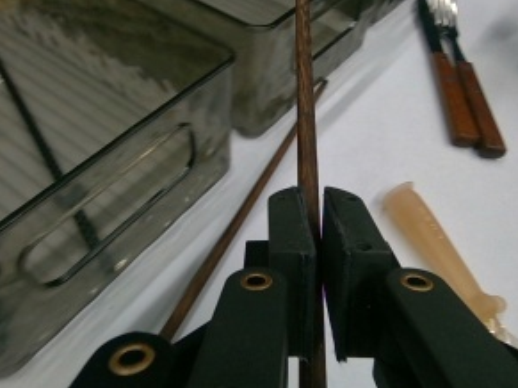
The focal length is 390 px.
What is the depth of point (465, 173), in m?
0.246
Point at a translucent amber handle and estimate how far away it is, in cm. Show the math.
Location: (406, 209)
Endpoints: (393, 191), (494, 320)
Apparent size = sqrt((494 - 393)^2 + (320 - 191)^2) = 164 px
True size ≈ 7.9 cm
Distance from the camera = focal length * true size / apparent size = 390 * 7.9 / 164 = 18.8 cm
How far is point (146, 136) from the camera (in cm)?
14.5
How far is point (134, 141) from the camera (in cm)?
14.0
